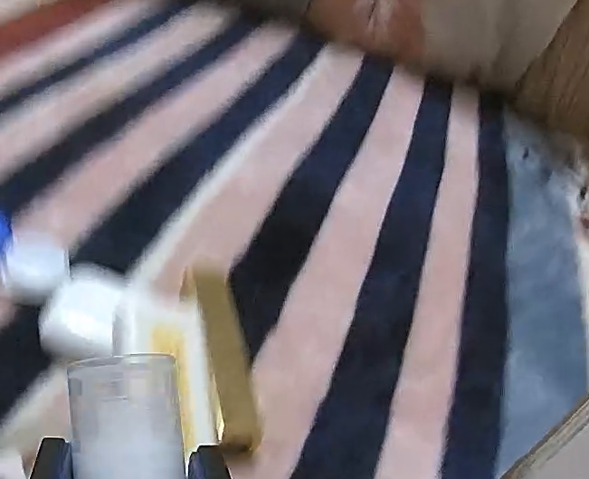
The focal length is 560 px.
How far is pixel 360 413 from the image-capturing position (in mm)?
240

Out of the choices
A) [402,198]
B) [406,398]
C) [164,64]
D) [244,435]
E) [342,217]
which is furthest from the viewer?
[164,64]

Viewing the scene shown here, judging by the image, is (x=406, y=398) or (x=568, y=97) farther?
(x=568, y=97)

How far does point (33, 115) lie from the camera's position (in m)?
0.34

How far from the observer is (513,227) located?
40.6cm

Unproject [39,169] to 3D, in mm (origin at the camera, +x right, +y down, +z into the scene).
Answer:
(-143, -43, 294)

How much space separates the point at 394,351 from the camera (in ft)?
0.90

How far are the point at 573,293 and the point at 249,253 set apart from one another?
0.24 meters

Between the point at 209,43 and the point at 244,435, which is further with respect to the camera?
the point at 209,43

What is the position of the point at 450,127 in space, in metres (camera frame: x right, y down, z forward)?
(0.150, -0.105, 0.504)

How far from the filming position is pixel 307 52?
53.7 centimetres

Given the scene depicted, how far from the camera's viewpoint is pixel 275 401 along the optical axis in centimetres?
23.1

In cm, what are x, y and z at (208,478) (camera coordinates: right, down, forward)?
(-1.5, 4.5, 9.8)

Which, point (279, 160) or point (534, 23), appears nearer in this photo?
point (279, 160)

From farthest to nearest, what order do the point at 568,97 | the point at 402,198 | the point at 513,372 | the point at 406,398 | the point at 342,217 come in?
the point at 568,97 → the point at 402,198 → the point at 342,217 → the point at 513,372 → the point at 406,398

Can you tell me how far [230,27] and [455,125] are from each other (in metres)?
0.24

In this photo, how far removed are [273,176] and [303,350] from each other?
134mm

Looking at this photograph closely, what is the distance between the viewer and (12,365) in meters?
0.20

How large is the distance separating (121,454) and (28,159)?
0.25m

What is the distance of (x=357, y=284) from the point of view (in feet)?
0.99

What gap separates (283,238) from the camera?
31.0 cm

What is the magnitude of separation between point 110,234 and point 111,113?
0.12 metres

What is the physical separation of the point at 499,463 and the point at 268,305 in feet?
0.46
